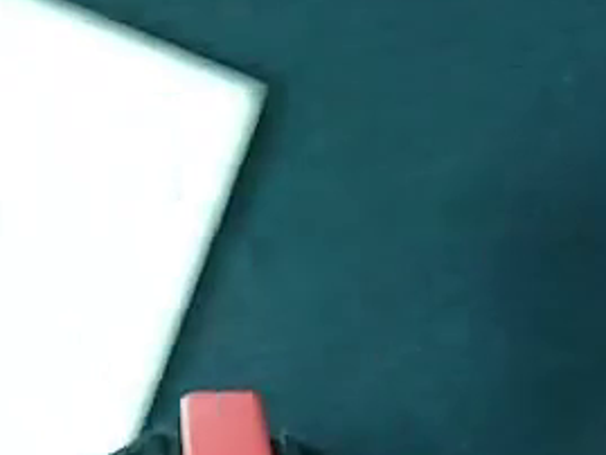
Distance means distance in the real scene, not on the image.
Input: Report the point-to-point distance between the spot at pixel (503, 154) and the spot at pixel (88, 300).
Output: About 3.1 in
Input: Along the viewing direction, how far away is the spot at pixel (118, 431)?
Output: About 7.7 in
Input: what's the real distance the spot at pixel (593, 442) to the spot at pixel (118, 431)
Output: About 3.7 in
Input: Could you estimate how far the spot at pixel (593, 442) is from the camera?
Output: About 7.9 in
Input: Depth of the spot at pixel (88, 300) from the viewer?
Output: About 7.4 in
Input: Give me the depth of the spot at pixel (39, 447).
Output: About 7.8 in
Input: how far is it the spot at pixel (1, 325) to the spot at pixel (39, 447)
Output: About 1.1 in
